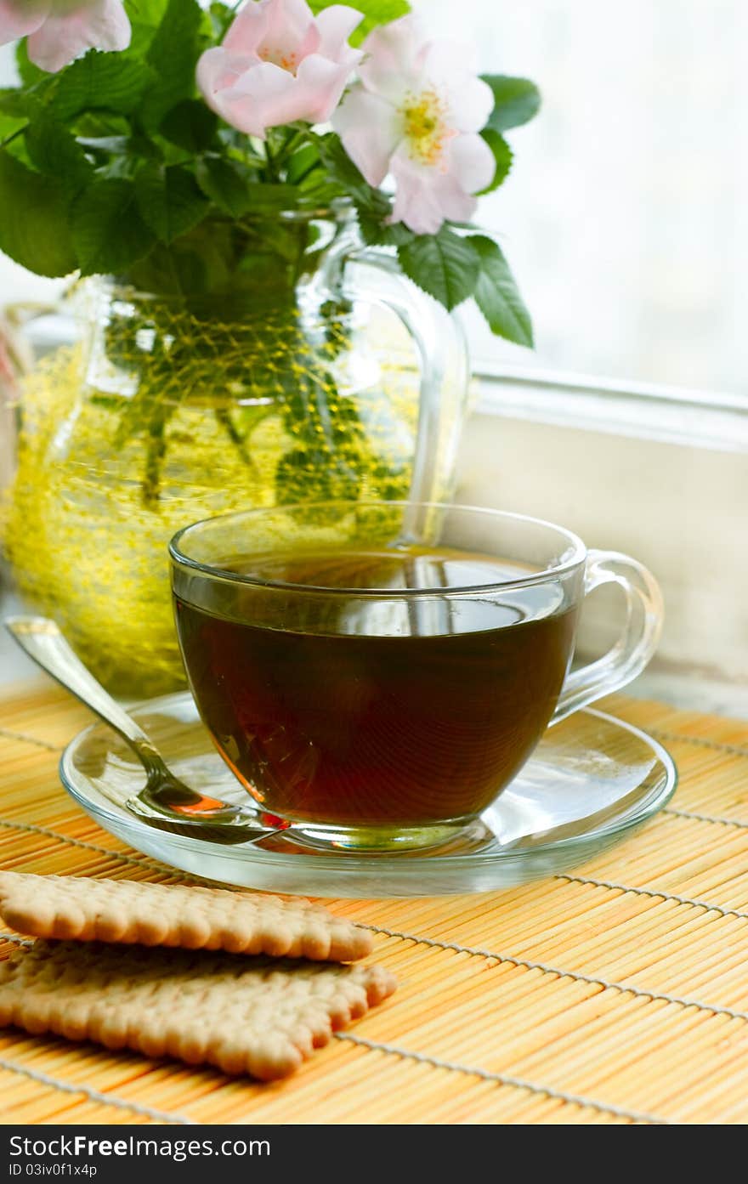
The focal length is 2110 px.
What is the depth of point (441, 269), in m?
0.57
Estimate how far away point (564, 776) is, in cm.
54.1
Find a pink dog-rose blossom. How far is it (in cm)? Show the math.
Position in the image: (418, 126)
Edge pixels: (392, 24), (437, 229)
Apparent span = sqrt((437 - 392)^2 + (229 - 24)^2) = 210 px
Real span: about 5.6 cm
Depth = focal length * real span / apparent span = 2110 * 5.6 / 210 = 56.3 cm
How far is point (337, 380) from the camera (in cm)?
60.5
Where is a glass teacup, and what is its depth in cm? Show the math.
Position in the image: (389, 657)
Edge pixels: (187, 671), (656, 636)
Apparent span = sqrt((656 - 187)^2 + (671 - 636)^2) = 470 px
Real span: about 11.0 cm
Depth = focal length * real span / apparent span = 2110 * 11.0 / 470 = 49.4 cm
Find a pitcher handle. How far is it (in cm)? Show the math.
Position in the image: (433, 366)
Edge pixels: (393, 255), (450, 494)
Apparent span = sqrt((450 - 393)^2 + (494 - 255)^2) = 246 px
Real span: about 7.0 cm
Depth = focal length * real span / apparent span = 2110 * 7.0 / 246 = 60.0 cm
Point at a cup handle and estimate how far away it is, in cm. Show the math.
Position in the image: (630, 637)
Edge pixels: (557, 722), (638, 563)
Apparent span = sqrt((638 - 557)^2 + (722 - 563)^2) = 178 px
Real span: about 4.6 cm
Depth = focal length * real span / apparent span = 2110 * 4.6 / 178 = 54.5 cm
